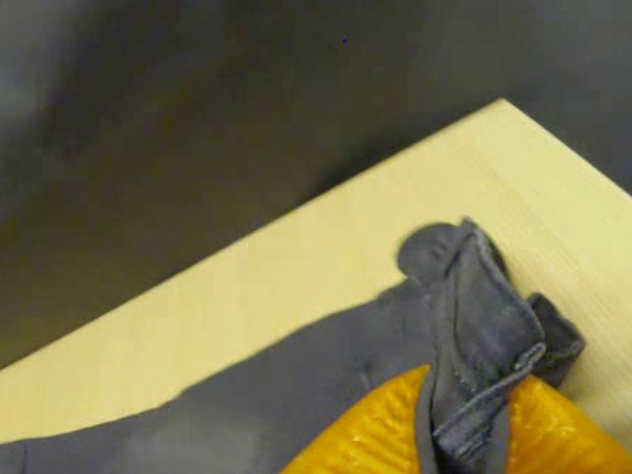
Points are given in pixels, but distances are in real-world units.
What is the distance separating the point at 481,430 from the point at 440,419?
0.012 meters

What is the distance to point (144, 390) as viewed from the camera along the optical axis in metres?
0.374

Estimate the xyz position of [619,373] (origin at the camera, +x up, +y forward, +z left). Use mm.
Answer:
(-83, 182, -141)

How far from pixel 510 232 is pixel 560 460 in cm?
22.9

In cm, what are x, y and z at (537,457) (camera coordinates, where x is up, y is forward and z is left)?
(-6.1, 8.7, -4.6)

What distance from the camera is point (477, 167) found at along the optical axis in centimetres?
35.7

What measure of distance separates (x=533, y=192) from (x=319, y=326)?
184 millimetres

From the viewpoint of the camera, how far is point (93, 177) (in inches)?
15.50

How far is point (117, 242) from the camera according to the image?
0.450 meters

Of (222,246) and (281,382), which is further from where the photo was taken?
(222,246)

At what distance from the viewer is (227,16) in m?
0.309

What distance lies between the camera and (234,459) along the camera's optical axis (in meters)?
0.257

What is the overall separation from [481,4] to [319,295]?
0.299m

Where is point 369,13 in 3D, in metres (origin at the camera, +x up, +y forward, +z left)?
(0.197, 0.320, -0.032)

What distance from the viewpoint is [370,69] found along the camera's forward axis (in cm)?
35.7

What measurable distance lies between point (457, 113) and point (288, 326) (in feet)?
0.866

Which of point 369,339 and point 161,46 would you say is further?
point 161,46

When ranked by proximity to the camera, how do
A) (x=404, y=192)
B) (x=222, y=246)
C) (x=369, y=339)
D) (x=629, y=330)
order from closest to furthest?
(x=629, y=330) → (x=369, y=339) → (x=404, y=192) → (x=222, y=246)

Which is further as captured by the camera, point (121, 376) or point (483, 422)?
point (121, 376)

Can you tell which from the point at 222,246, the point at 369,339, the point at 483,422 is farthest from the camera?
the point at 222,246

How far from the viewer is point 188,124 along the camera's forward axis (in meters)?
0.372

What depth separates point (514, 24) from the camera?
0.331 meters

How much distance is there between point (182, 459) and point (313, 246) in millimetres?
225
